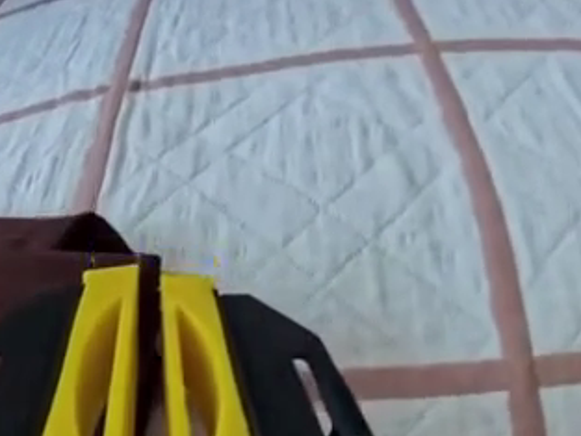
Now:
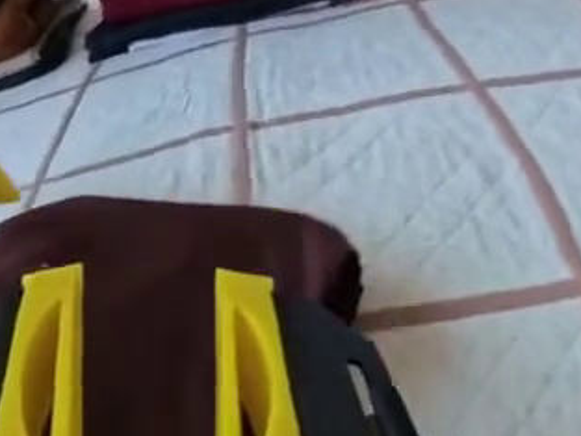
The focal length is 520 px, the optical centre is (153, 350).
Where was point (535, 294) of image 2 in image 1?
[443, 377]
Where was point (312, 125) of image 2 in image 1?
[203, 89]
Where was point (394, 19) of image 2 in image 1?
out of view
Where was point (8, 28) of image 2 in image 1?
out of view
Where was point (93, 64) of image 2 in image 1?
out of view
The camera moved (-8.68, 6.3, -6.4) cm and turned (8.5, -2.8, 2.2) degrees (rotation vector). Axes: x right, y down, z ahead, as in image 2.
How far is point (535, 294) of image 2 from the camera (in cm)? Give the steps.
In image 1: (443, 377)
Lens distortion: too large to triangulate
Depth ≈ 23.9 cm
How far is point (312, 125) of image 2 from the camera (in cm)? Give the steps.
In image 1: (203, 89)
Lens distortion: too large to triangulate
Depth ≈ 38.7 cm
